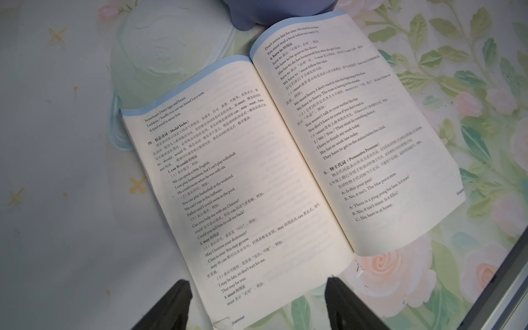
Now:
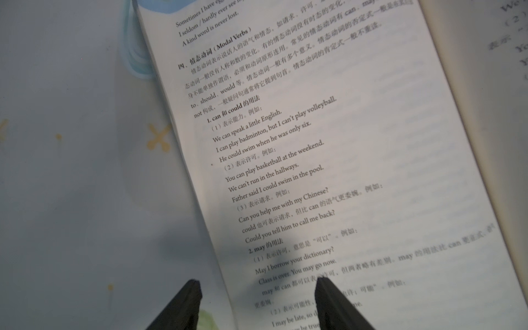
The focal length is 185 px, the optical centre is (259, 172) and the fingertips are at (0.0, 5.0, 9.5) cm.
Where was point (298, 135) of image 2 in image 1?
[220, 173]
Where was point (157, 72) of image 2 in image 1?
[134, 146]
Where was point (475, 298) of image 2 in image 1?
[315, 242]
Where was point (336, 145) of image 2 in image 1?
[239, 176]
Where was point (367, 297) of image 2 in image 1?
[267, 254]
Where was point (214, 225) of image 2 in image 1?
[178, 232]
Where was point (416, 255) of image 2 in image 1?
[285, 225]
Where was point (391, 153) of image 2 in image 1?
[265, 176]
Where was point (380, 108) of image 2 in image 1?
[257, 155]
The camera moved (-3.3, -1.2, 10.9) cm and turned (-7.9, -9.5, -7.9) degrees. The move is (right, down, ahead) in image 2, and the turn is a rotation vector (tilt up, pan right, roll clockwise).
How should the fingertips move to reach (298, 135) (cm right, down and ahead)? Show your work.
Match in image 1: (220, 173)
Lens distortion: small
With the camera's turn undone = (220, 173) rotated by (7.9, 9.5, 7.9) degrees = (253, 144)
Disparity in x = 253 - 298 = -45 px
Pixels from centre = 253 - 259 = -6 px
Depth = (focal length · move right - pixels from centre · move ahead) / disparity = (185 · (-3.3) - (-6) · 10.9) / (-45) = (-610.5 - (-65.4)) / (-45) = -545.1 / (-45) = 12.1 cm
Right of the camera = (x - centre x) · depth / focal length = (298 - 259) · 12.1 / 185 = 2.6 cm
Down from the camera = (y - centre y) · depth / focal length = (135 - 172) · 12.1 / 185 = -2.4 cm
Offset = (right, down, depth) - fingertips = (2.6, -2.4, 12.1) - (0.0, 5.0, 9.5) = (2.6, -7.4, 2.6) cm
Is that point where the fingertips would close? no
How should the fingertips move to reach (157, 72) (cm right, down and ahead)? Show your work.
Match in image 1: (134, 146)
Lens distortion: small, but non-square pixels can throw off triangulation
Estimated depth ≈ 13.3 cm
Right of the camera ≈ -7.3 cm
Down from the camera ≈ -6.7 cm
Offset = (right, down, depth) - fingertips = (-7.3, -6.7, 13.3) - (0.0, 5.0, 9.5) = (-7.3, -11.7, 3.8) cm
Is that point where the fingertips would close? no
